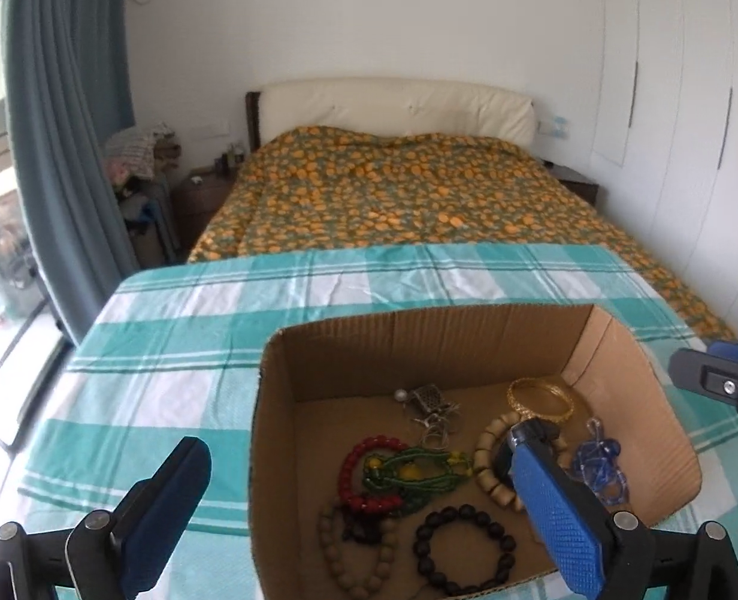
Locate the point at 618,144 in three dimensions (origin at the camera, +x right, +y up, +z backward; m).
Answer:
(1.723, 1.124, -1.980)

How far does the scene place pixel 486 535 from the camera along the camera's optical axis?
216 millimetres

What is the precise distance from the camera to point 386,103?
1.89m

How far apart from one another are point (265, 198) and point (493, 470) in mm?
1581

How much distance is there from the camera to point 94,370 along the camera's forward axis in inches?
13.78

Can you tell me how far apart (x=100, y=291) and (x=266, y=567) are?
1.69m

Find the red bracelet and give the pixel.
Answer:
(362, 476)

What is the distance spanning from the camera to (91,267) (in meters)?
1.30

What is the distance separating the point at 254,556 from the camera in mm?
141

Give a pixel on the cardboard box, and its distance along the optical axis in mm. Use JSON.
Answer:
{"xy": [273, 449], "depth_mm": 223}

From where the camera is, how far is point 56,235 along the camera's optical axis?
1.11 m

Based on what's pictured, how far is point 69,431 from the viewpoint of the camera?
275 mm

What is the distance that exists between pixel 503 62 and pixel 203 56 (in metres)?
1.84

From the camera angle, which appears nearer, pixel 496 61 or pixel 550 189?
pixel 550 189

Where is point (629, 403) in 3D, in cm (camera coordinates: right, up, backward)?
(22.4, -8.1, -25.0)

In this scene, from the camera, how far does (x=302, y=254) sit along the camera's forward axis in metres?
0.56

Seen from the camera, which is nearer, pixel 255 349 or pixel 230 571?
pixel 230 571

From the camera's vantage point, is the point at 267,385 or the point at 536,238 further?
the point at 536,238

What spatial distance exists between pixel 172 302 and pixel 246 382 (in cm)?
20.6
